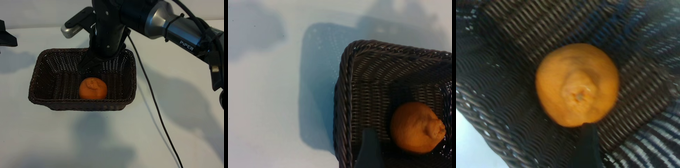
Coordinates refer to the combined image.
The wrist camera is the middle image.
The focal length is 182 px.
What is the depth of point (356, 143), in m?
0.29
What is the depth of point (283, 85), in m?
0.27
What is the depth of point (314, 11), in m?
0.30
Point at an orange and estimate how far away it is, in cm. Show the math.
Pixel: (417, 127)
Edge pixels: (397, 146), (433, 111)
Span in the image = sqrt((433 - 397)^2 + (146 - 111)^2) = 50 px
Physical span ≈ 8.0 cm
Distance from the camera = focal length * physical span / span in the image = 182 * 8.0 / 50 = 29.1 cm
